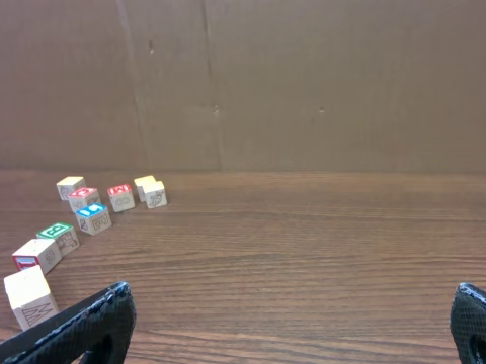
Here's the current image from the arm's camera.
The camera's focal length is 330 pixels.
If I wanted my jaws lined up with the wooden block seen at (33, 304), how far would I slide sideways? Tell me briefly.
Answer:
24.0 cm left.
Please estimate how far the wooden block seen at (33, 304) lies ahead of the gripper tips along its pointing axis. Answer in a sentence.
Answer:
The wooden block seen at (33, 304) is 15.4 cm ahead.
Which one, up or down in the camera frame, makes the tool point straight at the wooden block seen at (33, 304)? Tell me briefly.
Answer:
Down, in the image.
